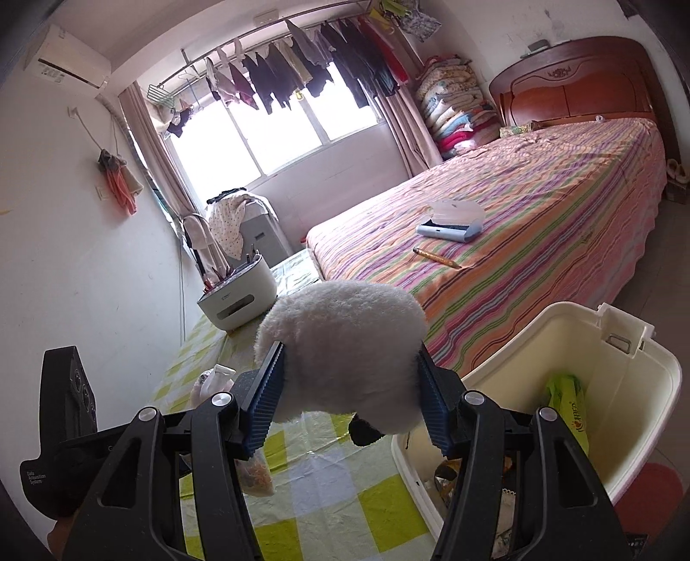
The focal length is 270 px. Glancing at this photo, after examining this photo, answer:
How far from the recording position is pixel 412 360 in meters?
0.10

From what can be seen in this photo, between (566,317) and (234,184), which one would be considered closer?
(566,317)

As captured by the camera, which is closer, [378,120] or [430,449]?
[430,449]

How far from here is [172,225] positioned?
4.954 feet

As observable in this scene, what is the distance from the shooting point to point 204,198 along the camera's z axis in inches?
89.13

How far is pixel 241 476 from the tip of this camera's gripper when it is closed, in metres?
0.12

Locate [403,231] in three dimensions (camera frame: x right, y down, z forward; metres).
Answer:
(0.138, -0.127, 0.639)

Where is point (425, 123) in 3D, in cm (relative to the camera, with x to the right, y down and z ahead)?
(84.9, -172.8, 241.0)

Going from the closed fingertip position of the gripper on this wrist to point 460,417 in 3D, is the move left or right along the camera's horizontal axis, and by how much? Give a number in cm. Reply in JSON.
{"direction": "right", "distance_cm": 3.3}

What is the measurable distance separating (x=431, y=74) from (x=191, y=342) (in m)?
2.86

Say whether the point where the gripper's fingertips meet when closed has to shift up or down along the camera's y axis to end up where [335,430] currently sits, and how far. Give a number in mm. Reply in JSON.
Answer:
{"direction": "down", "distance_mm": 102}

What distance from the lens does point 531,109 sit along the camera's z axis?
137.6 cm

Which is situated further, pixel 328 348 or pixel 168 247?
pixel 168 247

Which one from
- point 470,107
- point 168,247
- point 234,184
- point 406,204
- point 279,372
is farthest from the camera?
point 234,184

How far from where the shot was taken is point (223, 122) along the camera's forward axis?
7.339 feet

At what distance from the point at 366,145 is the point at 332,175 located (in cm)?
52.7

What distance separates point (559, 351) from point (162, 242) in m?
1.76

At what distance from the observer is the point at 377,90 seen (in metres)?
2.08

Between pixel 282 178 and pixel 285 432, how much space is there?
2.69 m

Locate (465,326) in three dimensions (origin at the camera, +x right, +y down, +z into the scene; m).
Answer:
(0.170, 0.063, 0.350)

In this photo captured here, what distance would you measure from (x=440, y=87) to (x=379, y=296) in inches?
106.60

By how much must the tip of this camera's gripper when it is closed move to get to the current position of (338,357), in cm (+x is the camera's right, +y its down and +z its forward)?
(-0.5, -0.6, -2.4)

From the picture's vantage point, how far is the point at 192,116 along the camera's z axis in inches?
81.29

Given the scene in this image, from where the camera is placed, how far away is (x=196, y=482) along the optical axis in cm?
3.9

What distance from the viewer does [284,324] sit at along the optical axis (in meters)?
0.12

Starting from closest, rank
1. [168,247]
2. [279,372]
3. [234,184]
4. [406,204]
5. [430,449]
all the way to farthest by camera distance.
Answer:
[279,372] < [430,449] < [406,204] < [168,247] < [234,184]

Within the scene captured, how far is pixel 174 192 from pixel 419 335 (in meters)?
1.98
